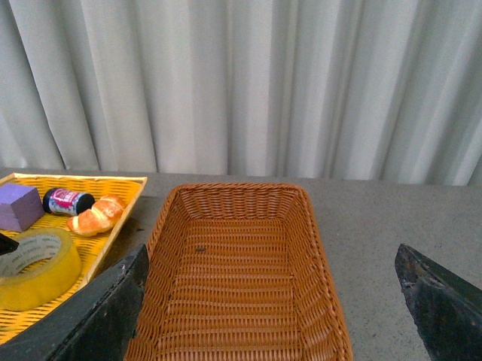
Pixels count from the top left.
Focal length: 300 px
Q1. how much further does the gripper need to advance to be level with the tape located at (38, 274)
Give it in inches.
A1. approx. 7.7 in

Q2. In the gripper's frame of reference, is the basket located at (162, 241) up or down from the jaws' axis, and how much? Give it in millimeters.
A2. down by 222 mm

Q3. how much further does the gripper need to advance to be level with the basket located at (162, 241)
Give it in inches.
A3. approx. 10.2 in

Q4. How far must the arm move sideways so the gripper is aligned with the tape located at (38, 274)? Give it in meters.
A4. left by 0.270 m

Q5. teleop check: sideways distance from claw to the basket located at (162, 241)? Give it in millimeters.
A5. left by 124 mm

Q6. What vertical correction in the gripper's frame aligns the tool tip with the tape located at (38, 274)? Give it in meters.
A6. down by 0.221 m

